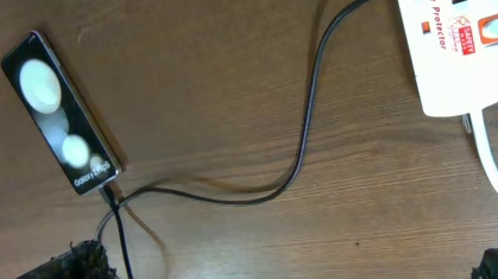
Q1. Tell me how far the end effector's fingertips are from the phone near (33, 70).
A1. The phone sits 40.8 centimeters from the gripper's fingertips.

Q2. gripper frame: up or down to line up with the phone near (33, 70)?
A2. The gripper should go down.

